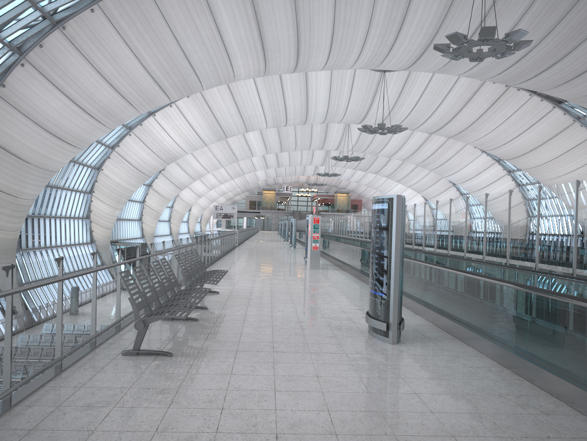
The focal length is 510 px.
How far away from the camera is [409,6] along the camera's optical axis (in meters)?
26.1

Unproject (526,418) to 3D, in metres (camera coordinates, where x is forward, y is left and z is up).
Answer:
(3.99, -1.83, -1.55)

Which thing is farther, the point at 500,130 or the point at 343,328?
the point at 500,130

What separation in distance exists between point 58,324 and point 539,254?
6820mm

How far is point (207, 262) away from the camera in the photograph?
17183 mm

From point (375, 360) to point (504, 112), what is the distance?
44.0 meters

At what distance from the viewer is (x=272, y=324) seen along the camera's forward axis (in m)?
7.38

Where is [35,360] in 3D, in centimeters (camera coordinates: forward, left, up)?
(446, 227, -123)

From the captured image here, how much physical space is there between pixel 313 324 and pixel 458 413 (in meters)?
3.62

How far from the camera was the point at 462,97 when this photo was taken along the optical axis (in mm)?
43744

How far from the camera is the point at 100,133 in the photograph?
30.9 meters

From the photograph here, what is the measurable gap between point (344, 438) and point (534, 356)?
8.61ft

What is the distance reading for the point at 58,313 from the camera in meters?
4.89

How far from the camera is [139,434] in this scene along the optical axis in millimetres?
3431

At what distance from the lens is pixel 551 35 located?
27.4 m

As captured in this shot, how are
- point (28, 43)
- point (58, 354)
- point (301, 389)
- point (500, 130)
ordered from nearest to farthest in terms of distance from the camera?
point (301, 389), point (58, 354), point (28, 43), point (500, 130)

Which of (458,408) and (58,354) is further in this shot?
(58,354)

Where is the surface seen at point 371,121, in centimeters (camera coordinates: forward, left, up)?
(4986, -768, 970)

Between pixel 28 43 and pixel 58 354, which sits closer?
pixel 58 354

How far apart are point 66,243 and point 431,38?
31257mm

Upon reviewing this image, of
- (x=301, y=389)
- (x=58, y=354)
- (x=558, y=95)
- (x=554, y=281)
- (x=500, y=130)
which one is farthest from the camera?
(x=500, y=130)

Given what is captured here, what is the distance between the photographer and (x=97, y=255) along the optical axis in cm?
599

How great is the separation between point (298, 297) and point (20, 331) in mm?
6557
